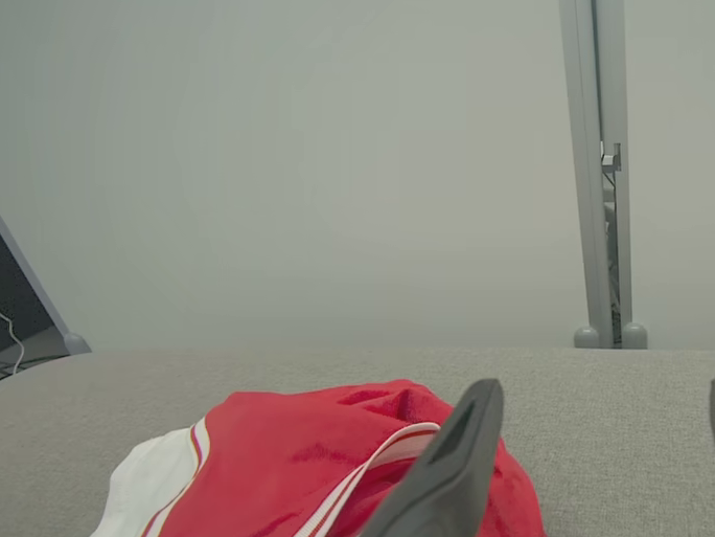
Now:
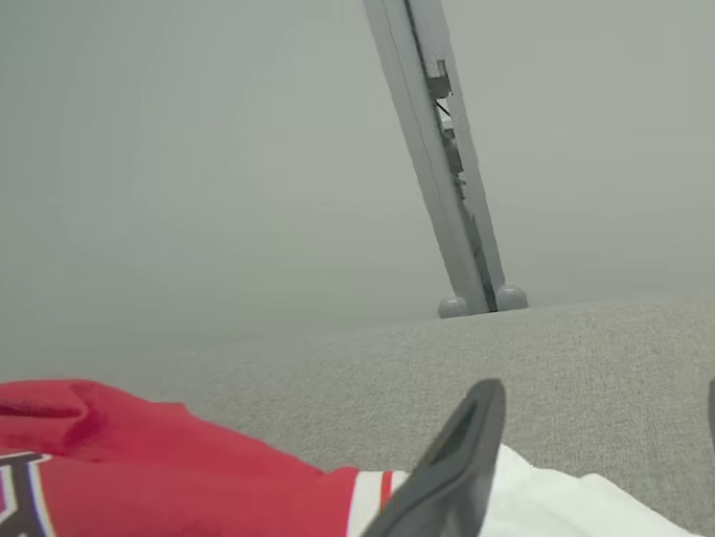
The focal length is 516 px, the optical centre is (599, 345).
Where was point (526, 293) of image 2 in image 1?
[647, 331]
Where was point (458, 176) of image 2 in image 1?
[611, 231]
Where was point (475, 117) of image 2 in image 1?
[633, 188]
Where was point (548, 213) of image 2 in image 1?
[679, 269]
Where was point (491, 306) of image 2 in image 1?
[616, 338]
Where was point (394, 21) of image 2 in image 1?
[585, 111]
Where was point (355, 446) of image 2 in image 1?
[577, 435]
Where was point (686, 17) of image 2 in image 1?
out of view
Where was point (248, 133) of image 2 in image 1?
[456, 183]
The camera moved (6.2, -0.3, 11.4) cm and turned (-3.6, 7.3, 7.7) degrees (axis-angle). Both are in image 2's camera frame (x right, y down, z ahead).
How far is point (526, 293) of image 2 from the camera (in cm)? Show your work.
Match in image 1: (647, 331)
Lens distortion: small
Without the rotation = (647, 331) rotated by (3.6, -7.3, -7.7) degrees = (577, 297)
Shift in x = 577 - 526 = 51 px
Pixels from centre = 577 - 599 = -22 px
Depth = (focal length * move right - pixels from centre * move ahead) / shift = (516 * 6.2 - (-22) * 11.4) / 51 = (3199.2 - (-250.8)) / 51 = 3450 / 51 = 67.6 cm
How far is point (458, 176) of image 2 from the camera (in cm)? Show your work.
Match in image 1: (611, 231)
Lens distortion: small
Without the rotation = (611, 231) rotated by (3.6, -7.3, -7.7) degrees = (527, 199)
Shift in x = 527 - 458 = 69 px
Pixels from centre = 527 - 599 = -72 px
Depth = (focal length * move right - pixels from centre * move ahead) / shift = (516 * 6.2 - (-72) * 11.4) / 69 = (3199.2 - (-820.8)) / 69 = 4020 / 69 = 58.3 cm
